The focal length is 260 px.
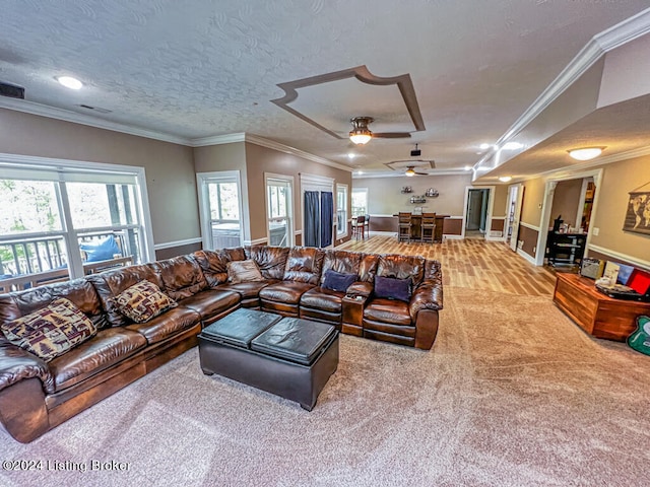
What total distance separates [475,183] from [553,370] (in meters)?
8.57

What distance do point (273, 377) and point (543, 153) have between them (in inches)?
167

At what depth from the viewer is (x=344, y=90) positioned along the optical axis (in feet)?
8.44

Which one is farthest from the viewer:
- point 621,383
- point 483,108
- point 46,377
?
point 483,108

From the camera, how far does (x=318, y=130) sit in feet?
13.3

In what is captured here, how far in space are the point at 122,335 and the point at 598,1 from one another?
3.95 metres

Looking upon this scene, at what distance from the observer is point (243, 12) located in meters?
1.49

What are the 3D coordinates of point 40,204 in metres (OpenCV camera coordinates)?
(-3.49, -0.48, 3.23)

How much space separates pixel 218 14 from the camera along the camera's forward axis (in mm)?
1515

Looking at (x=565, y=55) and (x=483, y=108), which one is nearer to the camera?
(x=565, y=55)

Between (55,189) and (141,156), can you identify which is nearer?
(55,189)

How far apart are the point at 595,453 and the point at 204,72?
3936mm

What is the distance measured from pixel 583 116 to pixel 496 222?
924 centimetres

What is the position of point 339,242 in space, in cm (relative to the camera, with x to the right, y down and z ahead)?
(48, -2, 859)

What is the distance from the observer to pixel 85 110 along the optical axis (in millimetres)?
3188

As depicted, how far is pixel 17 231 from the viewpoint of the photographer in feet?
10.0

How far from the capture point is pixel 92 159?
3555 millimetres

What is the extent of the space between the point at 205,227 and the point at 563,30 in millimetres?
5217

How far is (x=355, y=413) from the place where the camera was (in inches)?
78.9

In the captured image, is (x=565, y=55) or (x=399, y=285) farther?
(x=399, y=285)

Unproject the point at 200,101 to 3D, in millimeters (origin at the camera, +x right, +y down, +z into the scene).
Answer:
(-1367, -1557, 2900)

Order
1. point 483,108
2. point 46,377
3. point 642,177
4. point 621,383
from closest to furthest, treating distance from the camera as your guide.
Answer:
point 46,377 → point 621,383 → point 483,108 → point 642,177

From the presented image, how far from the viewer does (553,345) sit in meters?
2.91
